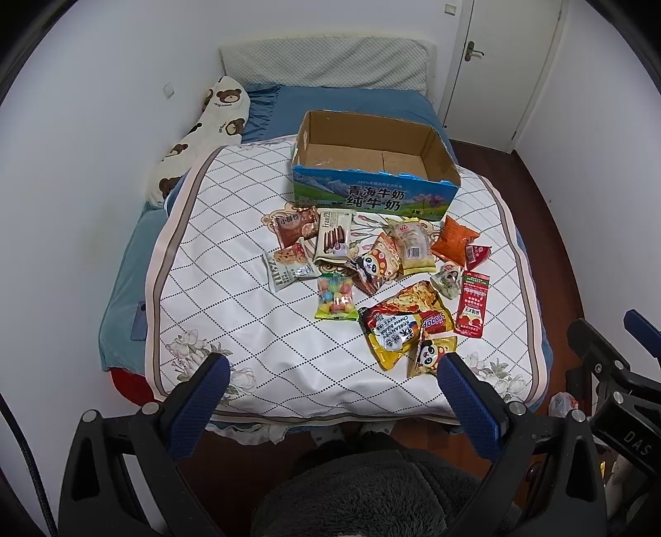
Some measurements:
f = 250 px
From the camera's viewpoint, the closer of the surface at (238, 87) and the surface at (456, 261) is the surface at (456, 261).
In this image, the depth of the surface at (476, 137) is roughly 194.0 centimeters.
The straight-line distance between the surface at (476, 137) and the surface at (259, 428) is 279.3 centimeters.
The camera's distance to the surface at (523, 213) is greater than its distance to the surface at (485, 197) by 98.4 centimeters.
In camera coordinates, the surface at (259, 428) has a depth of 50.5 centimeters.
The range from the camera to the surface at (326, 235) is 50.8 centimeters.
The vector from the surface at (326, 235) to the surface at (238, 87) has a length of 168.0 centimeters.
